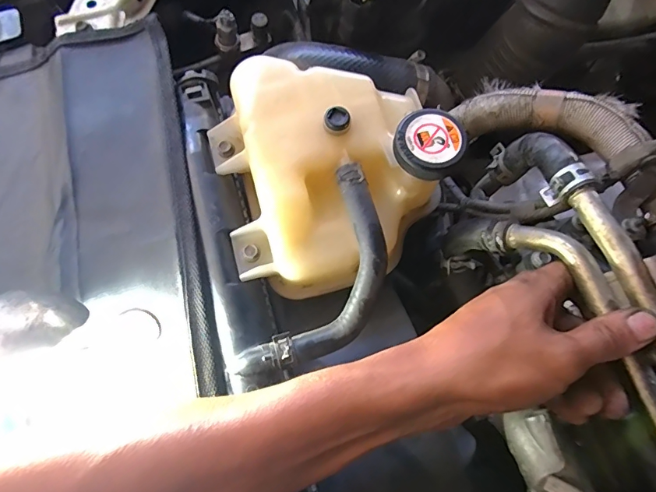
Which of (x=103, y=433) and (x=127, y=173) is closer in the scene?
(x=103, y=433)

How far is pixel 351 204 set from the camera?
11.85 inches

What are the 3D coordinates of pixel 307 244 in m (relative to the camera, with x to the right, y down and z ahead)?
(-0.015, -0.001, 0.315)

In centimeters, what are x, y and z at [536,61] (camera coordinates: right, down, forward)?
(21.2, -18.7, 44.5)

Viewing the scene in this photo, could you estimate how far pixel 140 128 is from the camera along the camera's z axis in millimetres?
351

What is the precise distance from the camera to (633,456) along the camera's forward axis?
0.29m

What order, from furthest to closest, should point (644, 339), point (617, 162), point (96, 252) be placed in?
1. point (96, 252)
2. point (617, 162)
3. point (644, 339)

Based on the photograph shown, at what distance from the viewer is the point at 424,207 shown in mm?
364

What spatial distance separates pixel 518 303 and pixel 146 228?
263 mm

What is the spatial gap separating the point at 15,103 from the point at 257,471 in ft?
1.23

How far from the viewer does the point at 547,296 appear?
25.8 cm

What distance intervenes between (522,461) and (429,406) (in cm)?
12.3

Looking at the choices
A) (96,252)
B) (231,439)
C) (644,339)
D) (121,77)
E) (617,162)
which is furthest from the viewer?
(121,77)

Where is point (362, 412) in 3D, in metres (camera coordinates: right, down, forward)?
(0.018, 0.086, 0.225)

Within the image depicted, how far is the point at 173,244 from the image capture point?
1.067 feet

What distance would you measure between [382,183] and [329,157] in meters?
0.04

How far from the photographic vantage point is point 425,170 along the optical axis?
293 millimetres

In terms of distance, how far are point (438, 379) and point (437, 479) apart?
117 millimetres

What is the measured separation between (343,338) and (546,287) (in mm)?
130

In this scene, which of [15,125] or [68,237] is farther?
[15,125]

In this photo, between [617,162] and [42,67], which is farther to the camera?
[42,67]

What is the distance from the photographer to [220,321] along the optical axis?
303 millimetres

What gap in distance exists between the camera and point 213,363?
0.980 feet
